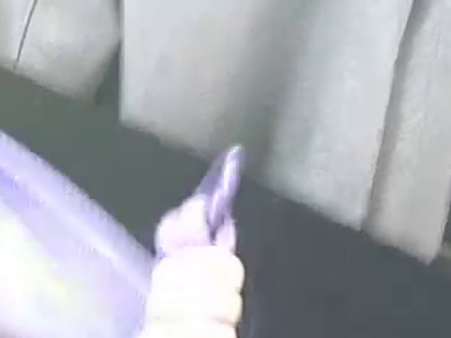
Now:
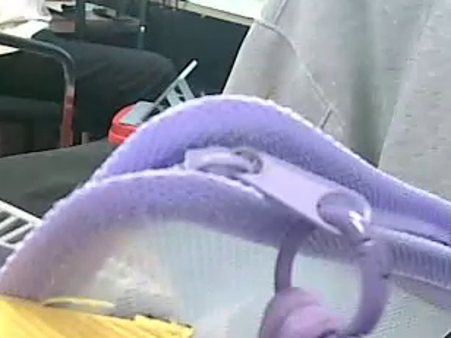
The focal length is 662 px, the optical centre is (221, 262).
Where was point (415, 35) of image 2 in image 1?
out of view
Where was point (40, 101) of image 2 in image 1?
out of view
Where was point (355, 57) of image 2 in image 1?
out of view
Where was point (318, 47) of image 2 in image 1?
out of view
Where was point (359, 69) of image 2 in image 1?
out of view
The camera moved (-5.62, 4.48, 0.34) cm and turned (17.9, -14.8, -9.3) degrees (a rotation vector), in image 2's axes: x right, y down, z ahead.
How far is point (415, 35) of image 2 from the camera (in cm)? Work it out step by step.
In image 1: out of view, so can't triangulate
Depth by eye ≈ 64.1 cm
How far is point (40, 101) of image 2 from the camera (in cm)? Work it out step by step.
In image 1: out of view, so can't triangulate
Depth by eye ≈ 164.9 cm
